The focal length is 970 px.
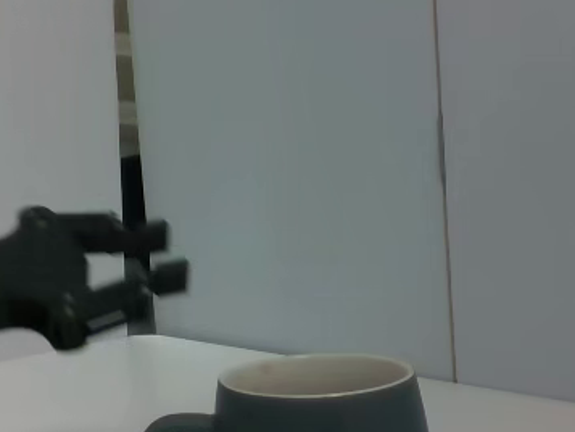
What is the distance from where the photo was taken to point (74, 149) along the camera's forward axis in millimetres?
949

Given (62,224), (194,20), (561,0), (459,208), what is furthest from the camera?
(194,20)

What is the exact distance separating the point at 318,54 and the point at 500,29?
176 mm

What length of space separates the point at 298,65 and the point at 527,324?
29.1cm

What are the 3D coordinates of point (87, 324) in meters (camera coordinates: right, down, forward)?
(-0.093, 0.051, 0.450)

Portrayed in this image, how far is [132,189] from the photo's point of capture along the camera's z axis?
1010 mm

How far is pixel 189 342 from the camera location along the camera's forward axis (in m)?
0.96

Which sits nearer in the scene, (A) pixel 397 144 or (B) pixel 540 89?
(B) pixel 540 89

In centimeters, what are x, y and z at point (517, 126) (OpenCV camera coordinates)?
(15.6, -6.1, 68.1)

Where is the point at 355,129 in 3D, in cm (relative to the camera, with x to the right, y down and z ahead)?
(5.4, -7.0, 79.1)

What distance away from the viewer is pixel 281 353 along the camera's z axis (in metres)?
0.89

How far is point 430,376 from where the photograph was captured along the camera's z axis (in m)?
0.76

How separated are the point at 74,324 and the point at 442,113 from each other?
373 millimetres

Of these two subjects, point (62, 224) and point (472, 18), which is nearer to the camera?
point (62, 224)

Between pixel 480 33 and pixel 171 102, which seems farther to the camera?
pixel 171 102

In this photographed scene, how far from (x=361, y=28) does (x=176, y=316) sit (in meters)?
0.38

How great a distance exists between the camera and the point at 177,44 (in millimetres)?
949

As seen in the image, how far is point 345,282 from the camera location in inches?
32.17

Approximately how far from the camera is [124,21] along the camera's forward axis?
3.298 ft

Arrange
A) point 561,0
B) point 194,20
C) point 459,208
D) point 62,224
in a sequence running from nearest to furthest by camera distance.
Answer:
point 62,224, point 561,0, point 459,208, point 194,20

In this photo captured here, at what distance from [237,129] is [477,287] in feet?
0.94

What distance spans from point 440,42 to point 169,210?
37.5 centimetres

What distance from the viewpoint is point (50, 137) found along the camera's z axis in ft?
3.05
